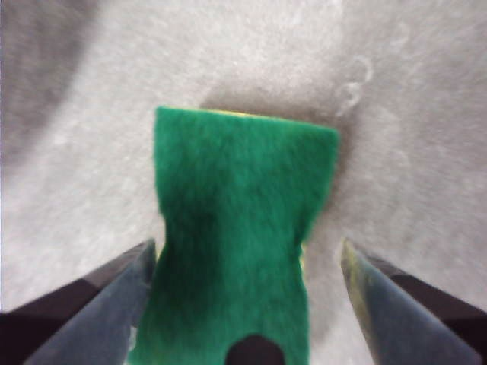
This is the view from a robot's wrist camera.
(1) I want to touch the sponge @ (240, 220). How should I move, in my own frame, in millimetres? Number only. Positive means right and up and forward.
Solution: -3, 15, -7
